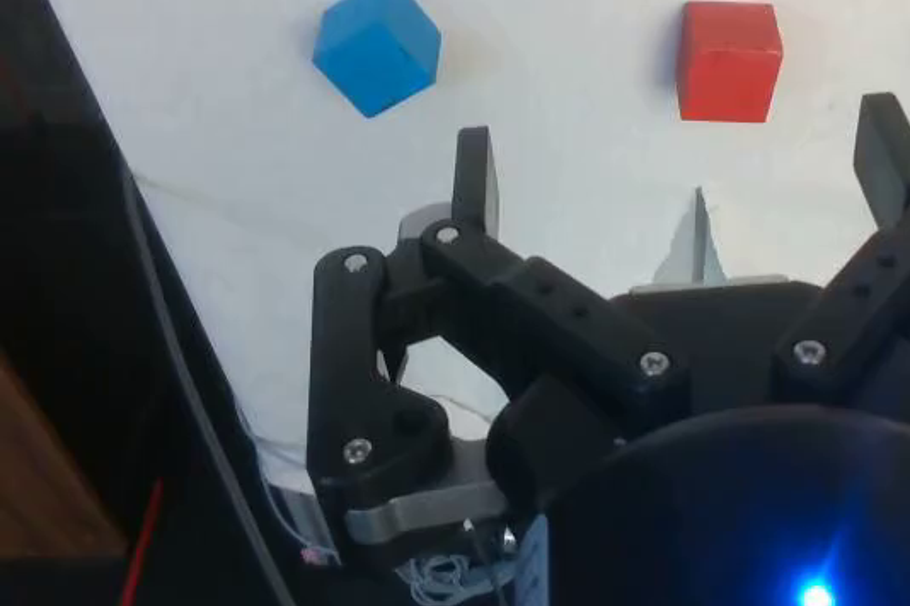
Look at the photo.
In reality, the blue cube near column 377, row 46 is 66 millimetres wide.
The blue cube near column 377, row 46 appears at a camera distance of 557 millimetres.
